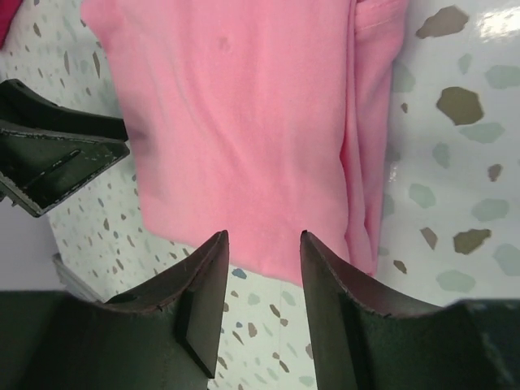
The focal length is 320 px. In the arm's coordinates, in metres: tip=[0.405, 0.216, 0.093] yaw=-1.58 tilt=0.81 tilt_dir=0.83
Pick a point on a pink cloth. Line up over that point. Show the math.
Pink cloth: pixel (253, 101)
Spot straight below the gripper: (316, 206)
Error right in the image ≈ -0.047 m
Error up in the image ≈ 0.056 m
Image right, in the arm's axes = (cos(yaw), sin(yaw)) = (cos(-1.58), sin(-1.58)) = (-0.009, -1.000)
Image up, in the arm's axes = (-sin(yaw), cos(yaw)) = (1.000, -0.009)
Move = error right · image right + error up · image up = -0.047 · (-0.009, -1.000) + 0.056 · (1.000, -0.009) = (0.056, 0.046) m
Goal = tip + move = (0.405, 0.216) + (0.056, 0.046) = (0.461, 0.262) m
Distance to move = √(0.056² + 0.046²) = 0.072 m
Already lined up (within 0.02 m)? 0.072 ≥ 0.02, so no
